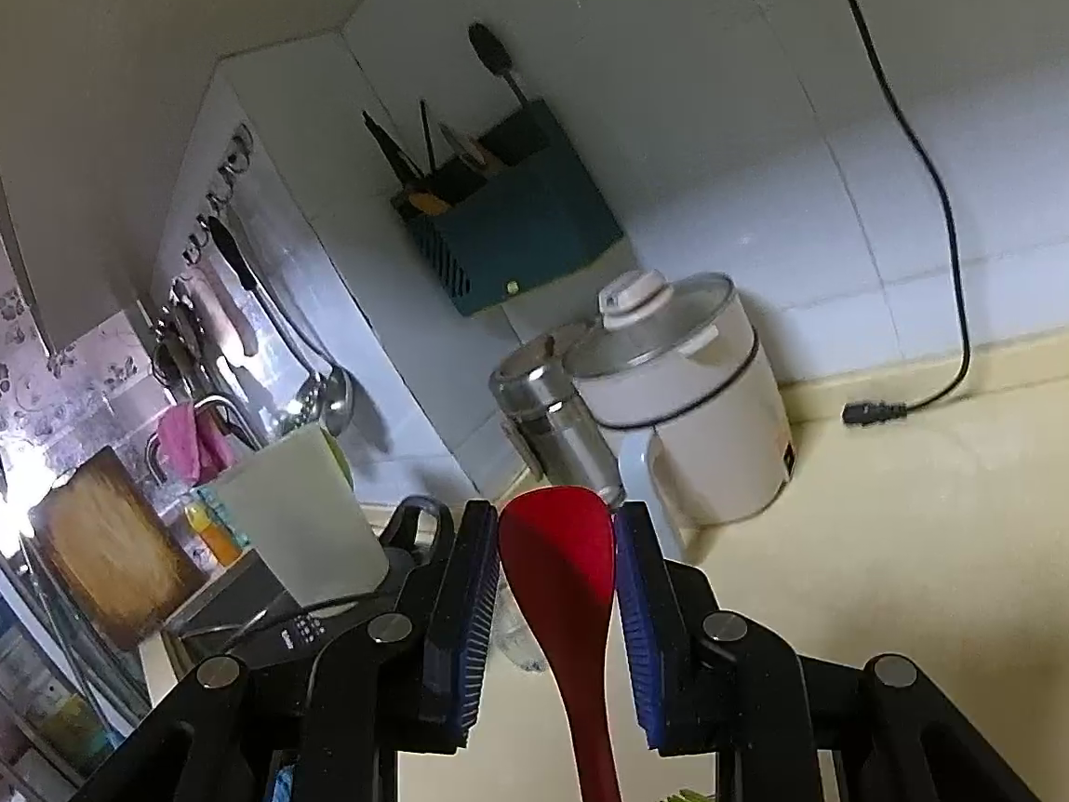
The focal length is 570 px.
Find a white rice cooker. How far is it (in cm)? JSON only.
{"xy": [674, 376], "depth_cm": 43.0}
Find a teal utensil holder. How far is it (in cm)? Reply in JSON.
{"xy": [529, 225], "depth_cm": 54.2}
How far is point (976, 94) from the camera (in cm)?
31.0
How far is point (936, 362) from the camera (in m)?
0.443
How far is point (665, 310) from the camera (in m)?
0.464
